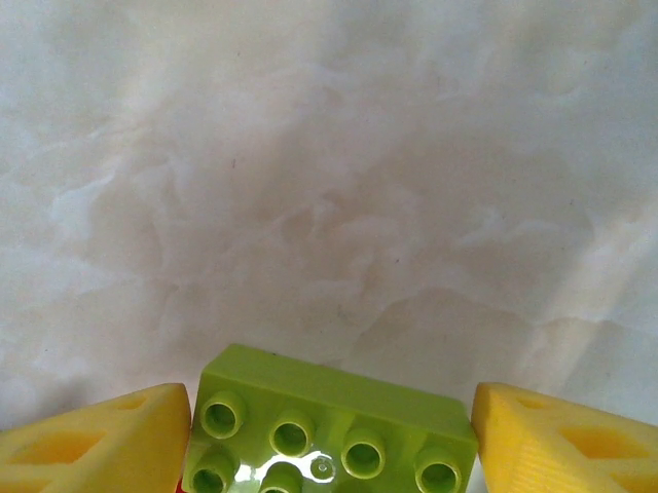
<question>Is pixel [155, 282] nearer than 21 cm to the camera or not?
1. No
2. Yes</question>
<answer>2</answer>
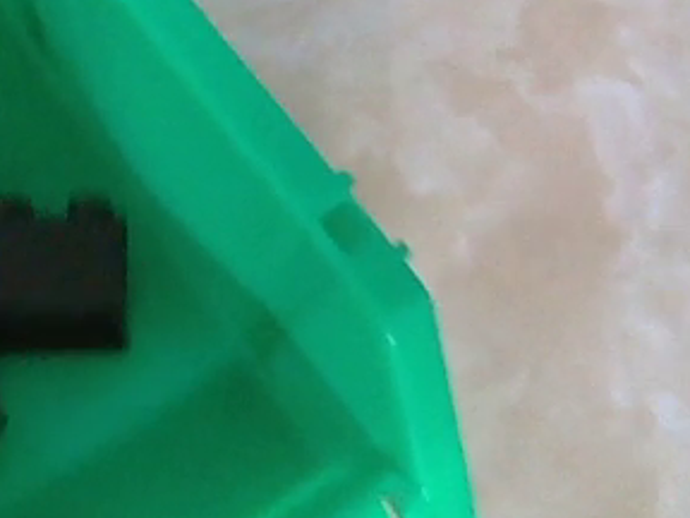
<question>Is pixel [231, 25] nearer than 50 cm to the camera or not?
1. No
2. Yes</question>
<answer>2</answer>
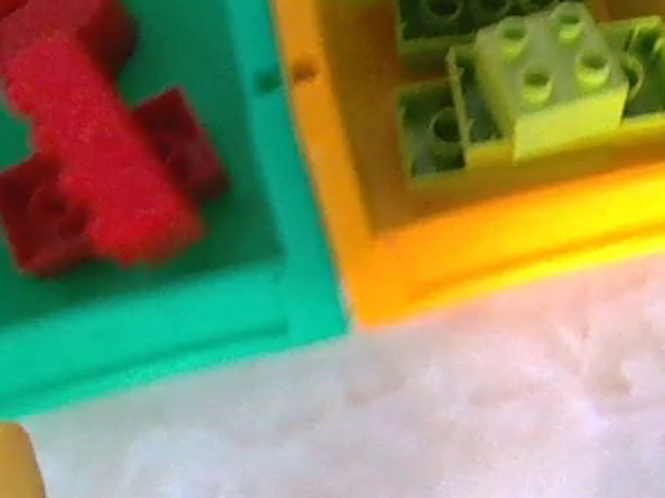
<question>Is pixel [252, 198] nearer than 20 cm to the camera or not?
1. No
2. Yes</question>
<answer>1</answer>
